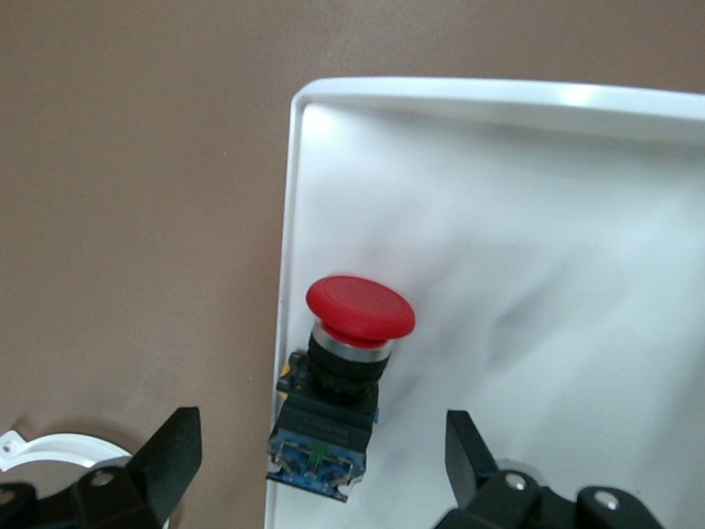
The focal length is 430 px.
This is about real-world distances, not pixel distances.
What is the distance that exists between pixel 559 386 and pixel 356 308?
0.09 metres

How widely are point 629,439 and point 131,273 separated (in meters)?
0.33

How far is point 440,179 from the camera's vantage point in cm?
14.8

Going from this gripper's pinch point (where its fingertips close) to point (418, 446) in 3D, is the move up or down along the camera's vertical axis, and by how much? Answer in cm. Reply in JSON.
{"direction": "down", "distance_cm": 1.9}

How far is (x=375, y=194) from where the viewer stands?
15.3 cm

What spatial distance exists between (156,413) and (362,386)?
0.926 feet

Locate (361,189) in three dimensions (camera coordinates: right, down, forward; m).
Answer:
(0.002, -0.028, 0.153)

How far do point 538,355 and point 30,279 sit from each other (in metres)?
0.37

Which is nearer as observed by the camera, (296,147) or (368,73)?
(296,147)

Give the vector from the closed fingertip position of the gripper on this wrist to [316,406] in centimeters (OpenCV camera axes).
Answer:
(-0.3, -0.9, -0.8)

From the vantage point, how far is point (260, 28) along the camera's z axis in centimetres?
27.7

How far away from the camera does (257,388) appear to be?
0.35 meters

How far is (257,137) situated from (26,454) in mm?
341

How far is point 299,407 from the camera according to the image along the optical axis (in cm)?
15.6

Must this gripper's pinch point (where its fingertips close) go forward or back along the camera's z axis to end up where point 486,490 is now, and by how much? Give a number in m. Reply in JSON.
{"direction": "back", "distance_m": 0.062}

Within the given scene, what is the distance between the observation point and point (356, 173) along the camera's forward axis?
15.2cm

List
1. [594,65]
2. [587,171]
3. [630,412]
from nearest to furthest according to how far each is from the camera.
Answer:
1. [587,171]
2. [630,412]
3. [594,65]

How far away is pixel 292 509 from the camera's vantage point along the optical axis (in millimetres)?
212

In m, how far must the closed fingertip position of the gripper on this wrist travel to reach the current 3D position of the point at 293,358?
0.03

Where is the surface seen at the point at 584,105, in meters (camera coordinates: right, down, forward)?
(0.054, -0.038, 0.100)

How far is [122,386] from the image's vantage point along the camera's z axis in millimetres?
357

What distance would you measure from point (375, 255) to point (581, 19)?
0.746 ft

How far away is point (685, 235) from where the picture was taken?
14.4 cm

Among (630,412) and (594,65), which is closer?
(630,412)

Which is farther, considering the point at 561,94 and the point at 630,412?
the point at 630,412

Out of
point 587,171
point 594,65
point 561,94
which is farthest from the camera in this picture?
point 594,65

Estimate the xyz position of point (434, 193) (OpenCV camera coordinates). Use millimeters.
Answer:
(28, -26, 150)
